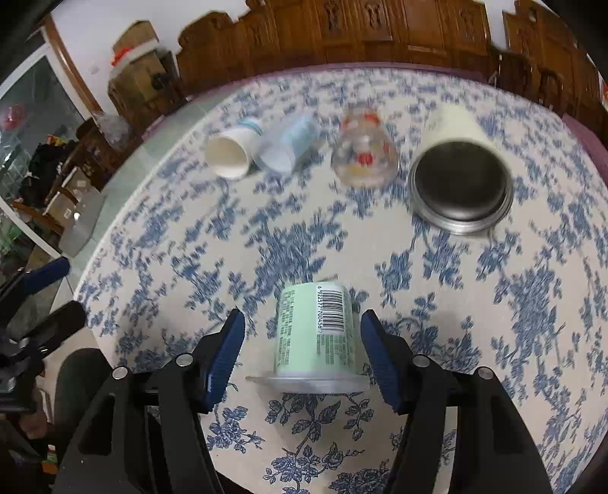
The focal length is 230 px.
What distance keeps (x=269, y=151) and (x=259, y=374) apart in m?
0.241

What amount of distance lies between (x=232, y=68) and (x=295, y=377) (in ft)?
5.735

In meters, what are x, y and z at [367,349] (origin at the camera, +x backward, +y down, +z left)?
(-0.102, 0.044, -0.031)

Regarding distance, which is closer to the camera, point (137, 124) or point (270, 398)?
point (270, 398)

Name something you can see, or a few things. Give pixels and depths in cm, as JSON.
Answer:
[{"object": "barcode", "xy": [331, 310], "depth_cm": 12.7}]

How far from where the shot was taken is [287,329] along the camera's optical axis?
0.124 metres

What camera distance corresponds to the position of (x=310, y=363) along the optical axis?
0.357 ft

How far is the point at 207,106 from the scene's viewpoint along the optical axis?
0.610 m

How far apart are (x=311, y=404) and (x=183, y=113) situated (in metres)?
0.982

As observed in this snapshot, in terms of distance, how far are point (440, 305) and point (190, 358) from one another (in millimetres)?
165

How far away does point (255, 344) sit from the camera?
0.175 meters

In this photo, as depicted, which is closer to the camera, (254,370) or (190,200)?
(254,370)

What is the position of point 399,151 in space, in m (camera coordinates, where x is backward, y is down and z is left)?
(-0.251, -0.129, -0.120)

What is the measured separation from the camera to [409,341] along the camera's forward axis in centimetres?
14.6

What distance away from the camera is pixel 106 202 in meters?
0.480

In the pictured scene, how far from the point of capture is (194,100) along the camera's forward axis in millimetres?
1268

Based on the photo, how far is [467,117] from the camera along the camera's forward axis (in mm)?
148

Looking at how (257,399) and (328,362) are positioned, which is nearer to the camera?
(328,362)
